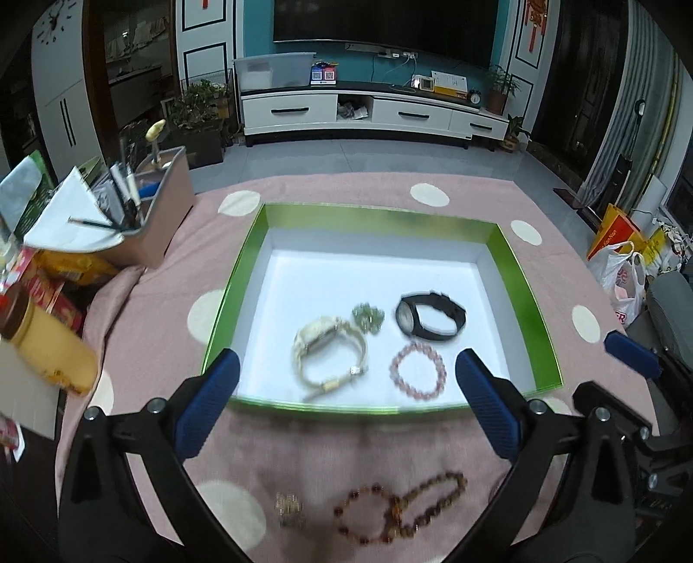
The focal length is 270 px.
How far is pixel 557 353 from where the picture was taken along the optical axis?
248 mm

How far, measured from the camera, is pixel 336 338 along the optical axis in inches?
9.95

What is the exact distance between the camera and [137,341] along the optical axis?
8.86 inches

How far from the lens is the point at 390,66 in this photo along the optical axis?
1.512m

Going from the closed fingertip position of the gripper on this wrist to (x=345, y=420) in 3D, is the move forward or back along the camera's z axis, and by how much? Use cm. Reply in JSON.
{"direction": "forward", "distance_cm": 7.2}

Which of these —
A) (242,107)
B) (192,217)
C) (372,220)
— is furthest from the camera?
(242,107)

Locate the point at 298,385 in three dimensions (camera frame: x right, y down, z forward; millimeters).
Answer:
(-43, 99, 220)

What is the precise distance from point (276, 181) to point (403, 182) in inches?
8.85

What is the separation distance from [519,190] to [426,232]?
1.360 ft

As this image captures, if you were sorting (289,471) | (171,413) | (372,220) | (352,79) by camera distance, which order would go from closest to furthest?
(171,413) → (289,471) → (372,220) → (352,79)

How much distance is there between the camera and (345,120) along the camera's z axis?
1.555m

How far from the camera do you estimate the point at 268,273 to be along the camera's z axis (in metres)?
0.301

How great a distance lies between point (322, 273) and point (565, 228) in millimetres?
1750

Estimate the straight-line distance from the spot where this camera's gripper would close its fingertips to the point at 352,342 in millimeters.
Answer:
125

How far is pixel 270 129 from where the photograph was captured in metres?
1.485

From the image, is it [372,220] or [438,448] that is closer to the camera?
[438,448]

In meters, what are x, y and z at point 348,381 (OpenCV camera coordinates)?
(0.002, 0.096, 0.225)

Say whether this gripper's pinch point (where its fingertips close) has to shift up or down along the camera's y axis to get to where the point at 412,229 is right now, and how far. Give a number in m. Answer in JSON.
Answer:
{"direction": "up", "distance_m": 0.086}

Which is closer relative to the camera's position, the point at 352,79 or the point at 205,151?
the point at 205,151

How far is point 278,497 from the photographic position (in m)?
0.152

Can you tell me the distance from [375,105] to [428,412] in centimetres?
180.5

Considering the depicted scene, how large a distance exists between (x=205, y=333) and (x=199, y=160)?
5.080 ft

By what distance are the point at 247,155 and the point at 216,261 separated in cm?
145.1

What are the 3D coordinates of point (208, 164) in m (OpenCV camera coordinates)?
(-0.856, -0.683, 1.402)

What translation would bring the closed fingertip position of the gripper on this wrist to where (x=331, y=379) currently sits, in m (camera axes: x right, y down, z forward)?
(-0.012, 0.058, 0.092)

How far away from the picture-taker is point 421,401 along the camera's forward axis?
0.214 m

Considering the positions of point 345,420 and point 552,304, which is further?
point 552,304
